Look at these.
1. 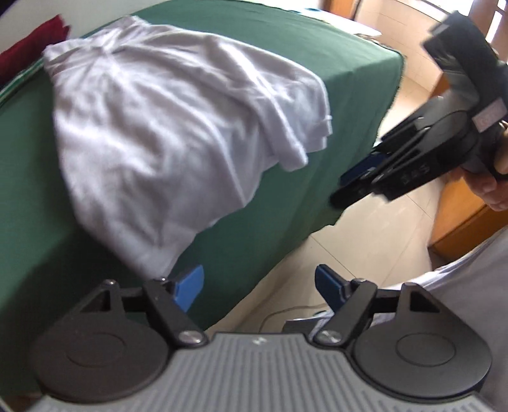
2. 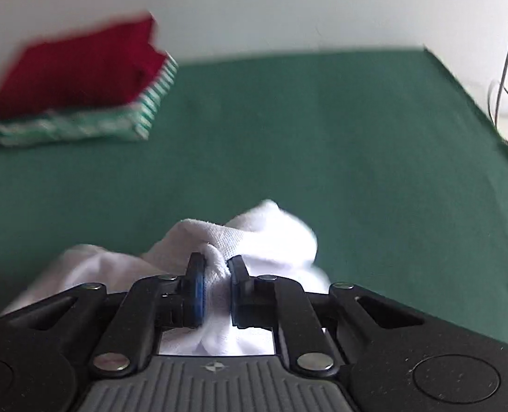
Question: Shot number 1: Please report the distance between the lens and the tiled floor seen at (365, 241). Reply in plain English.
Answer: Looks like 40.5 inches.

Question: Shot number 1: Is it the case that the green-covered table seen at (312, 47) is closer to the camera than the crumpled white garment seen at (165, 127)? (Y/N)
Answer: N

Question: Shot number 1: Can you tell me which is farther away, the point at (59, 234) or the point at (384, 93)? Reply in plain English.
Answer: The point at (384, 93) is further away.

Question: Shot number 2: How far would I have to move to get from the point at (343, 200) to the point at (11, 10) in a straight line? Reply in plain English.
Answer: Close to 27.1 inches.

